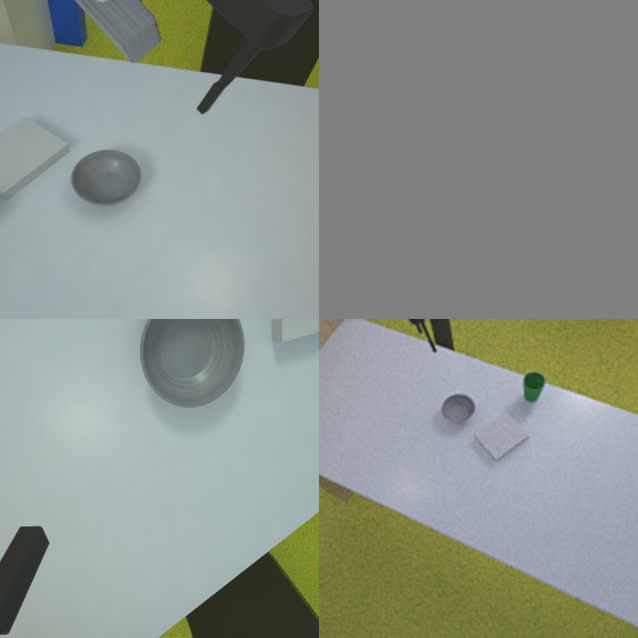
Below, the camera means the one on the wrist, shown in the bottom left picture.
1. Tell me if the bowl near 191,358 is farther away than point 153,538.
no
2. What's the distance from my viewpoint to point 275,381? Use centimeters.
37.2 cm
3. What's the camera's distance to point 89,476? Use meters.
0.384 m
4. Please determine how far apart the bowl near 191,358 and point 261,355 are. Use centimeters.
9.2 cm
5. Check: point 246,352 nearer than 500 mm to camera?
yes
